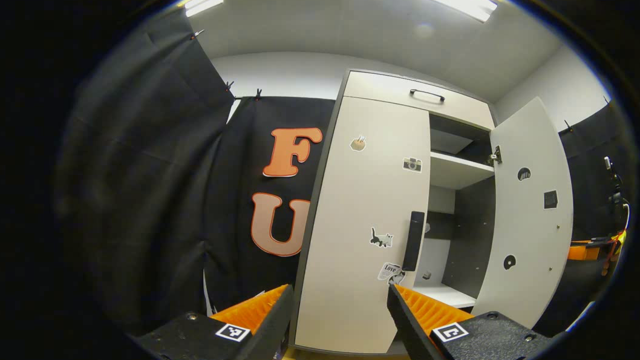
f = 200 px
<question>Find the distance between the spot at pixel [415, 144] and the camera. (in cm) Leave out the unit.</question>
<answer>44.3</answer>
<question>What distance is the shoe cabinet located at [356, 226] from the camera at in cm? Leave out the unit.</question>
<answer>40.0</answer>
